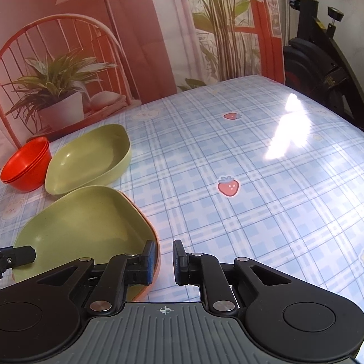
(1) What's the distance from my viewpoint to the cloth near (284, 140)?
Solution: Maybe 284 millimeters.
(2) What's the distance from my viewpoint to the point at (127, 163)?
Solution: Maybe 290 millimeters.
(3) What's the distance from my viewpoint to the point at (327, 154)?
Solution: Maybe 249 millimeters.
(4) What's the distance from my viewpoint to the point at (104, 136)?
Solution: Maybe 355 millimeters.
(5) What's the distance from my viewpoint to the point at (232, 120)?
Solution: Maybe 342 millimeters.
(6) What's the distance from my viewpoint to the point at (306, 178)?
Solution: Maybe 230 millimeters.
